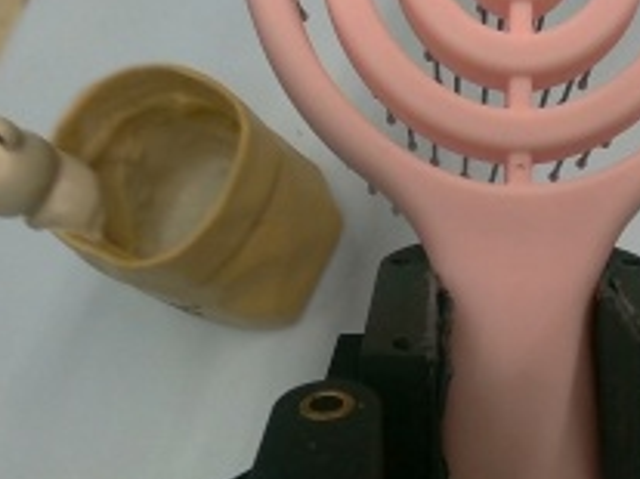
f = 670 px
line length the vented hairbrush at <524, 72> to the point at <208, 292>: 6.4 in.
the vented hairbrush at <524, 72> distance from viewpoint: 2.9 in.
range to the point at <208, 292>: 8.7 in.
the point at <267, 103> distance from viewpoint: 12.3 in.
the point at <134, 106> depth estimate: 9.6 in.
